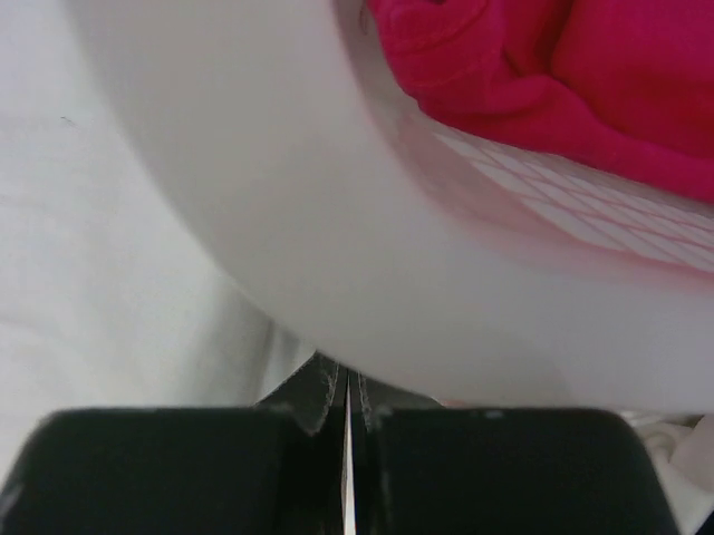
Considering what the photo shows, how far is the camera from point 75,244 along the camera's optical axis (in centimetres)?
11.8

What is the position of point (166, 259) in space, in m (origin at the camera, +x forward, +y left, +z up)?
(0.128, 0.055, 0.003)

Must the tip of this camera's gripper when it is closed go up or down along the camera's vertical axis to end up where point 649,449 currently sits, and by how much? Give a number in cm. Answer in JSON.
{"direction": "down", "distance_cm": 3.0}

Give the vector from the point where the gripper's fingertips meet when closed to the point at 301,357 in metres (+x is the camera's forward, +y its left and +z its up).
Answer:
(0.003, 0.017, -0.010)

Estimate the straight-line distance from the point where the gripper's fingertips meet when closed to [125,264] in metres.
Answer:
0.072

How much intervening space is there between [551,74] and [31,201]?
0.139 m

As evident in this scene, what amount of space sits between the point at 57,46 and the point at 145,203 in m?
0.041

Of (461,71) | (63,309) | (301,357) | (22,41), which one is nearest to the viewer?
(461,71)

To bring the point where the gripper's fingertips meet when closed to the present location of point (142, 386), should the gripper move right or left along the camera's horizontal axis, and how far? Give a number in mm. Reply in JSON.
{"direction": "left", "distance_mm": 66}

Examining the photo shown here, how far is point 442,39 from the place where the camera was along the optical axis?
75mm

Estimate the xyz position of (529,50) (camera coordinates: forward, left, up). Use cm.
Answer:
(11.0, -4.4, 5.5)

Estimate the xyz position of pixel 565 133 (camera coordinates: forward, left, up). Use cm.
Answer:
(9.2, -4.5, 2.9)

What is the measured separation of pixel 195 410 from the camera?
0.113ft

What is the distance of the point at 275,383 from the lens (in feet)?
0.499

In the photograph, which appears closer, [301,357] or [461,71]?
[461,71]

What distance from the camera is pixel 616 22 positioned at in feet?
0.356

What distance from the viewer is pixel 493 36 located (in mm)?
75

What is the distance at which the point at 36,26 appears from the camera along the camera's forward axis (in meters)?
0.100

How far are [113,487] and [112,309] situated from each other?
11.1 cm

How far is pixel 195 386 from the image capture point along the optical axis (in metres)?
0.144

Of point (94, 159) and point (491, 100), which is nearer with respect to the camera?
point (491, 100)

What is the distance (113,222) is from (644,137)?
5.91 inches

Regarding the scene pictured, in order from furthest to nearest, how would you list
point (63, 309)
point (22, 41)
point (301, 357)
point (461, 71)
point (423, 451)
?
point (301, 357), point (63, 309), point (22, 41), point (461, 71), point (423, 451)

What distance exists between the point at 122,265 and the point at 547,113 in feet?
0.381

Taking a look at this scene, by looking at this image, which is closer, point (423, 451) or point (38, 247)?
point (423, 451)

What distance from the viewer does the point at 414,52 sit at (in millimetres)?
77

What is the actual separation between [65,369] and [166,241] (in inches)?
1.95
